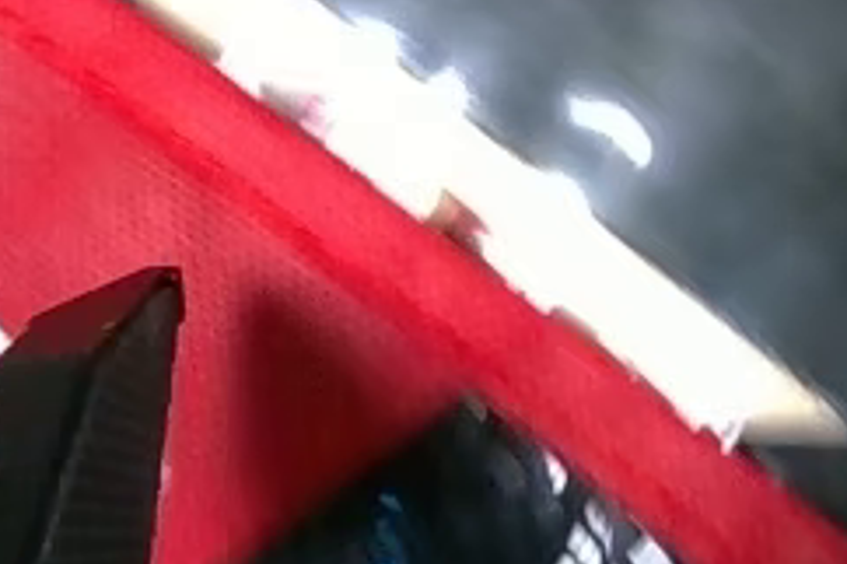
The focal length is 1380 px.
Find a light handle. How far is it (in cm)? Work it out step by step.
Position in the image: (320, 47)
Edges: (406, 204), (471, 118)
Size in pixels = √((471 − 406)² + (204 − 118)²) = 108 px
True size ≈ 1.2 cm
Distance from the camera = focal length × true size ÷ size in pixels = 1380 × 1.2 ÷ 108 = 15.3 cm
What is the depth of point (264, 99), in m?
0.164
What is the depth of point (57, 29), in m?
0.161
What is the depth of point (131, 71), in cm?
16.0
